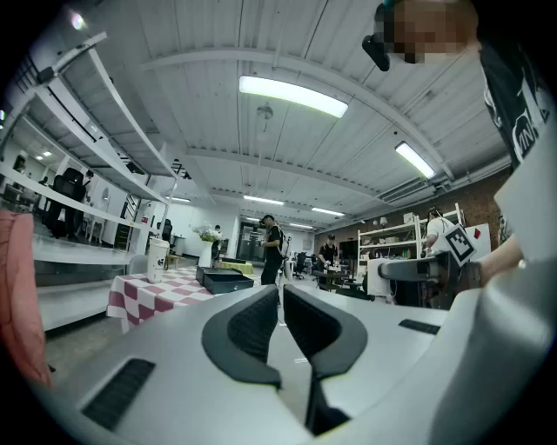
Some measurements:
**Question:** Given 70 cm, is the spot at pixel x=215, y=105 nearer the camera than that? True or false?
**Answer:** false

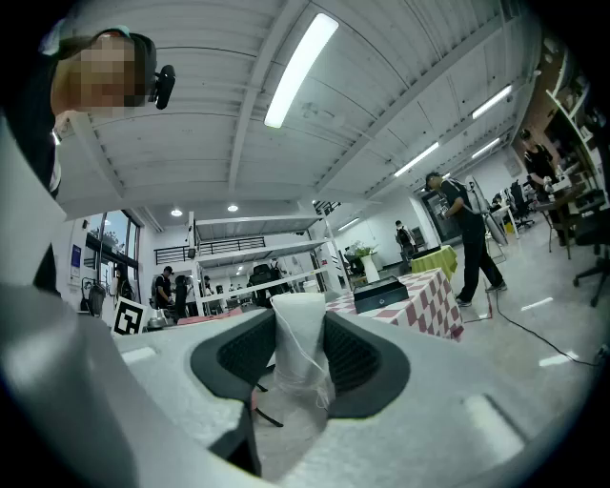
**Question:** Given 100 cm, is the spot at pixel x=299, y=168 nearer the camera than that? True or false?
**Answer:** false

